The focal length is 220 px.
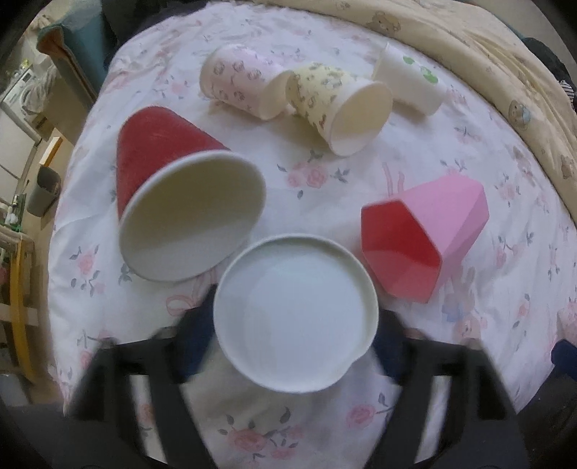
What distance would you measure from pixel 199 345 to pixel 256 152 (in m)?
0.151

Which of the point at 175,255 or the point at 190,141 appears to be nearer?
the point at 190,141

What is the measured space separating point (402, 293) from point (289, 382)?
96 mm

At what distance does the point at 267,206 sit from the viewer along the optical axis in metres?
0.161

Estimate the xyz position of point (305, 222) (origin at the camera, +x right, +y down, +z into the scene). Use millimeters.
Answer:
(11, -6, 158)

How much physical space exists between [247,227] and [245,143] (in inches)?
3.25

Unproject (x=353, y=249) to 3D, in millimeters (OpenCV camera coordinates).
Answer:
(45, 12, 152)

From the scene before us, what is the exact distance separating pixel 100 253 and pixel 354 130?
9.17 inches

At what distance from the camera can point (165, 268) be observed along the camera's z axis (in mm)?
115

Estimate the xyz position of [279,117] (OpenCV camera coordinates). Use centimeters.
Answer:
(-1.0, -10.8, 19.1)

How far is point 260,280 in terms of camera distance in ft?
0.223

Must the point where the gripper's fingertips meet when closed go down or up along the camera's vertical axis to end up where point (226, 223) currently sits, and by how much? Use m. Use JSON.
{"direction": "up", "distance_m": 0.040}

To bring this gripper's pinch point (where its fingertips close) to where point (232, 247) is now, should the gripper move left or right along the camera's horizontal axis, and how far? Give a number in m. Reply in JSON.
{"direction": "left", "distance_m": 0.038}

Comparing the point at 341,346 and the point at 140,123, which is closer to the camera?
the point at 341,346

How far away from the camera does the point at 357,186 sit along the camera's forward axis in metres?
0.168

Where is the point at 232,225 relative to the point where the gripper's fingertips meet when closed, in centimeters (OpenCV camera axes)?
(-3.7, -3.9, 1.0)

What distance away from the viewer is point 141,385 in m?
0.105

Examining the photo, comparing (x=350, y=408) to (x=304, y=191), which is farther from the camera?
(x=304, y=191)

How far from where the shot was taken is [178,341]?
67 millimetres

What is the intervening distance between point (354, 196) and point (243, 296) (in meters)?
0.128

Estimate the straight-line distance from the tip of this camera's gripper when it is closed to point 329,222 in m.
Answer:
0.058

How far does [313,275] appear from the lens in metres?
0.070

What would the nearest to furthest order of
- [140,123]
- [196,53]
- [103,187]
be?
[140,123], [103,187], [196,53]

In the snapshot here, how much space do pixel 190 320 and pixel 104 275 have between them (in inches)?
4.77

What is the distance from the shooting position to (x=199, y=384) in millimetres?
113

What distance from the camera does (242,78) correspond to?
0.146 meters

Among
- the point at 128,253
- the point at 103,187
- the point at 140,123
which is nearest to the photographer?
the point at 128,253
